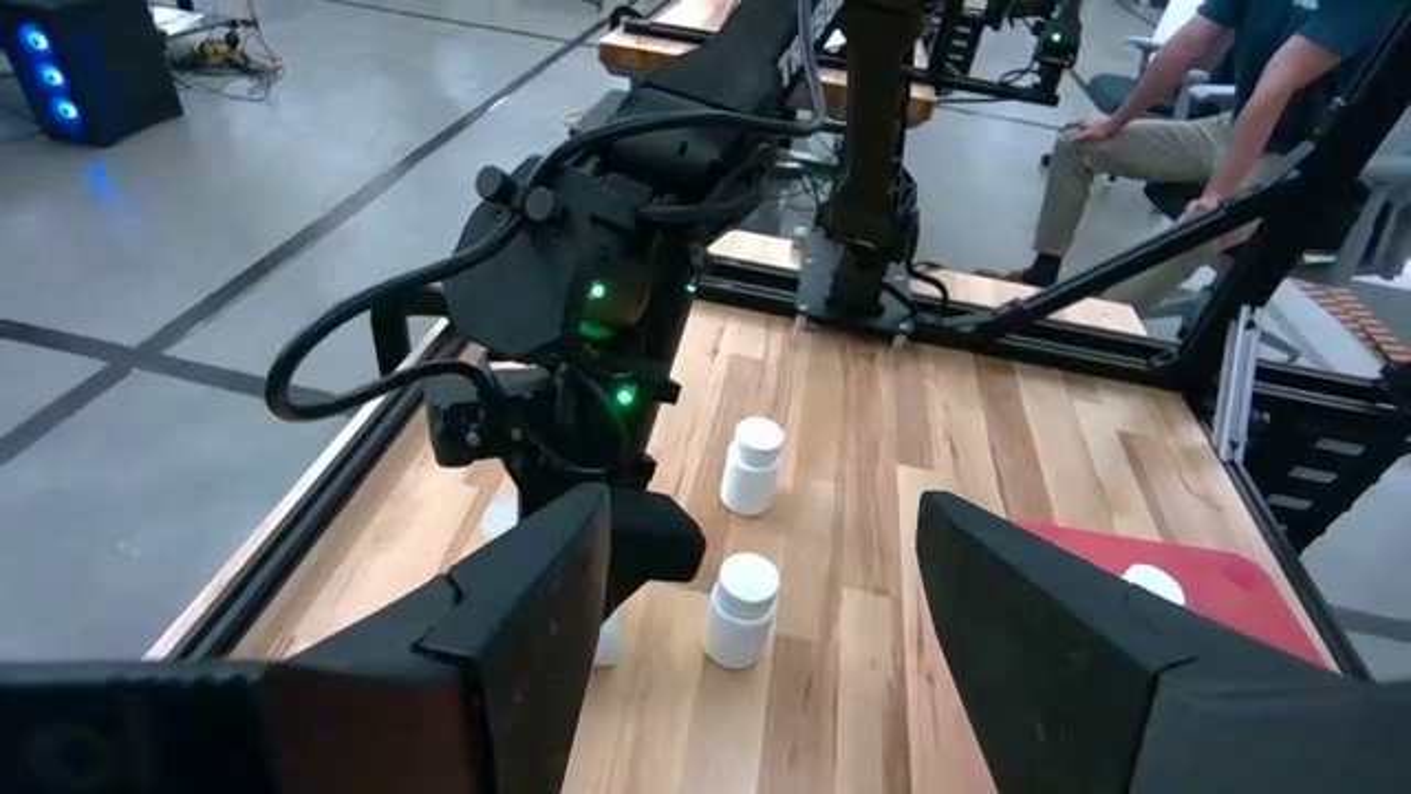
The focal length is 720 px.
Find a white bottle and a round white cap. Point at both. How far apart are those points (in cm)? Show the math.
White bottle: pixel (757, 448), depth ≈ 51.3 cm
Round white cap: pixel (746, 585), depth ≈ 41.8 cm
Difference in the image plane ≈ 7.5 cm
Depth difference = 51.3 − 41.8 = 9.5 cm
Straight-line distance = √(difference in the image plane² + depth difference²) = √(7.5² + 9.5²) = 12.1 cm
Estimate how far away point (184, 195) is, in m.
2.540
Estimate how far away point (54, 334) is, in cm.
188.3
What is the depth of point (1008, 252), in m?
2.781
